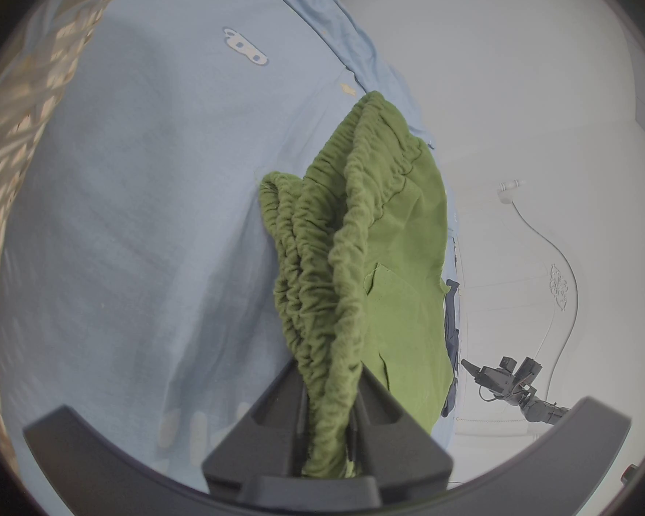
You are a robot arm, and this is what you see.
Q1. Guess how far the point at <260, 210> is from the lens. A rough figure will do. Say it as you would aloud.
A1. Nine centimetres

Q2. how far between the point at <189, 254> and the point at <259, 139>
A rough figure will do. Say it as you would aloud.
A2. Eight centimetres

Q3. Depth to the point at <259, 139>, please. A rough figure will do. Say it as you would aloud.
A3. Ten centimetres

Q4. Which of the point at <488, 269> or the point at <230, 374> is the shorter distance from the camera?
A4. The point at <230, 374>

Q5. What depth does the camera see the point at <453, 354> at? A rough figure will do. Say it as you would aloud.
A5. Forty-seven centimetres

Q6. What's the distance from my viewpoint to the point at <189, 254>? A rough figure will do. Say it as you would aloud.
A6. Six centimetres

